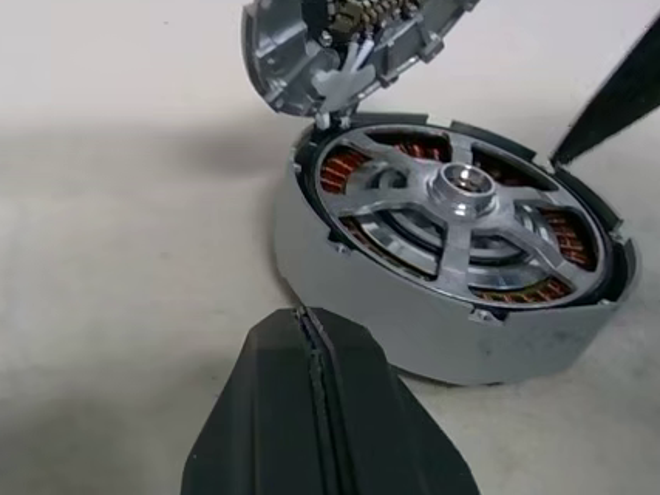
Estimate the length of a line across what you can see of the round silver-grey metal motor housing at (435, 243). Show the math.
Actual span ≈ 8.5 cm
Edge pixels: (290, 164), (598, 332)
Span in pixels = √((598 − 290)² + (332 − 164)²) = 351 px
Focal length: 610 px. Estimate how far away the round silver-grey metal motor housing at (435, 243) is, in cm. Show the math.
Distance from the camera = focal length × actual span / span in pixels = 610 × 8.5 / 351 = 14.8 cm
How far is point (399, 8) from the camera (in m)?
0.17
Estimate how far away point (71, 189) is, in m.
0.18
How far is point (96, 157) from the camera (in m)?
0.20
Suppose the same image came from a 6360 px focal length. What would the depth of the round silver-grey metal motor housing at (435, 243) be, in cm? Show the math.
Distance from the camera = focal length × actual span / span in pixels = 6360 × 8.5 / 351 = 154.0 cm
